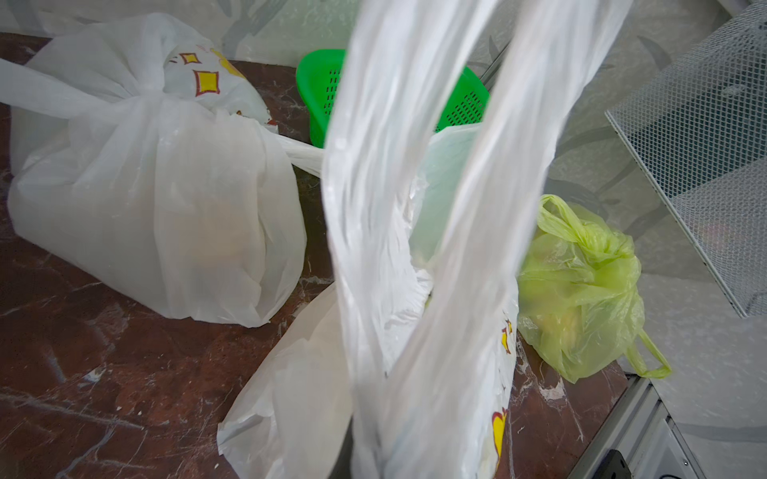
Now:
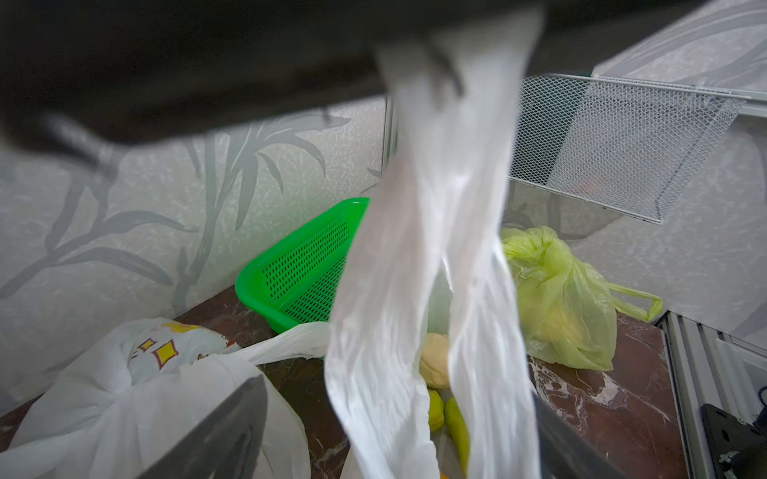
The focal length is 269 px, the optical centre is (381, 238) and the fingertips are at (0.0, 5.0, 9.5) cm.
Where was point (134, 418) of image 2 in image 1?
[158, 126]
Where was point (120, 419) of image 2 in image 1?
[143, 118]
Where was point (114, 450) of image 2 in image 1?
[131, 145]
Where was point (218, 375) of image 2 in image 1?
[253, 146]
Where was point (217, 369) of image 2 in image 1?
[254, 138]
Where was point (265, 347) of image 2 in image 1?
[305, 150]
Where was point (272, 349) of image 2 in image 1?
[309, 158]
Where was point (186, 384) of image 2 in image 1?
[219, 131]
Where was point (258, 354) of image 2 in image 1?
[296, 153]
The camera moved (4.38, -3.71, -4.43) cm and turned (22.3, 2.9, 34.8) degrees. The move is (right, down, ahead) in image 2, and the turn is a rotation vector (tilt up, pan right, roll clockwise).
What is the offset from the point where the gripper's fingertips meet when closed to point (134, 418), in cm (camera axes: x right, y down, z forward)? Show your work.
Match in image 1: (158, 126)
Lens distortion: small, but non-square pixels can throw off triangulation
Depth by eye ≈ 22.5 cm
Right of the camera ≈ -20.8 cm
Down from the camera ≈ 14.2 cm
Offset = (right, down, depth) − fingertips = (-20.8, 14.2, 22.5) − (0.0, 5.0, 9.5) = (-20.8, 9.2, 13.0) cm
Between the fingers? no
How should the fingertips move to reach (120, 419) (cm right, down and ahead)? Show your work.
Match in image 1: (143, 118)
Lens distortion: small, but non-square pixels can throw off triangulation
Depth by eye ≈ 22.3 cm
Right of the camera ≈ -21.8 cm
Down from the camera ≈ 14.2 cm
Offset = (right, down, depth) − fingertips = (-21.8, 14.2, 22.3) − (0.0, 5.0, 9.5) = (-21.8, 9.2, 12.8) cm
Between the fingers? no
